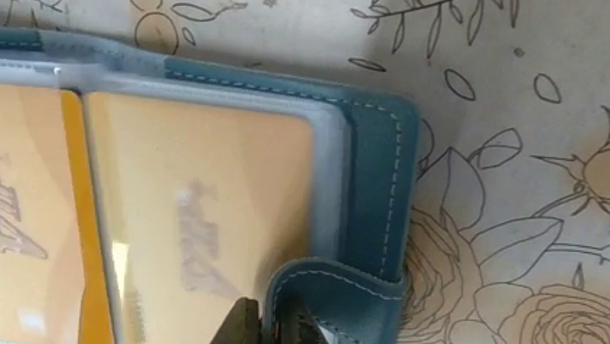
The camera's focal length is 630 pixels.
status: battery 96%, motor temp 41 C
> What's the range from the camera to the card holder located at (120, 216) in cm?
The card holder located at (120, 216) sits about 15.2 centimetres away.
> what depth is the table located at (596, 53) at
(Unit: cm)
Its depth is about 11.0 centimetres.
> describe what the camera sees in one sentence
An open holder with stitched edges and clear sleeves lies on a surface with a floral line pattern, with dark gripper tips at the bottom edge.
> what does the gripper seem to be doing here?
Handling the holder's flap
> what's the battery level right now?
The battery is at 96%.
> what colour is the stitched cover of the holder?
The stitched cover is teal blue.
